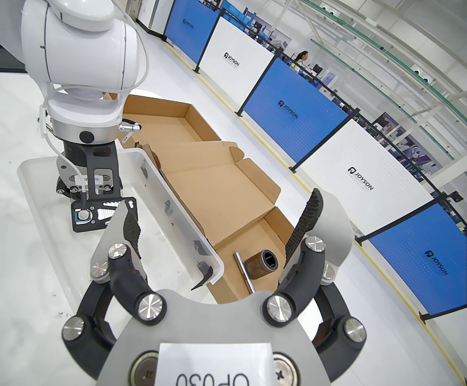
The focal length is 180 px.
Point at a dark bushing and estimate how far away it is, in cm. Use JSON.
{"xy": [263, 263], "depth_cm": 38.3}
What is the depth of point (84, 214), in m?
0.192
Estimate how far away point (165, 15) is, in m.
3.630
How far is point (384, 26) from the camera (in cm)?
336.8
